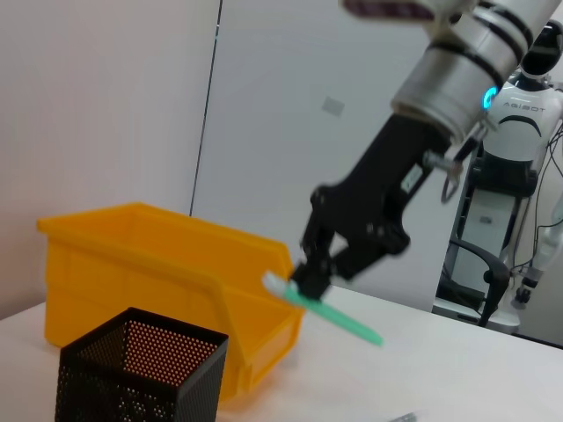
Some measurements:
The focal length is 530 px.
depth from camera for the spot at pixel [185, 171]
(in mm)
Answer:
~839 mm
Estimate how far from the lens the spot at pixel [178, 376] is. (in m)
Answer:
~0.349 m
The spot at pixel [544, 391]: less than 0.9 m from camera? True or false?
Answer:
true
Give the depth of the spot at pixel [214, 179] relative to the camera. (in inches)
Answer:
~34.0 in
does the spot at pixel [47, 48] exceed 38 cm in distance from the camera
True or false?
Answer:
true
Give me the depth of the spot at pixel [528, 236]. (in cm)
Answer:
~239.6 cm
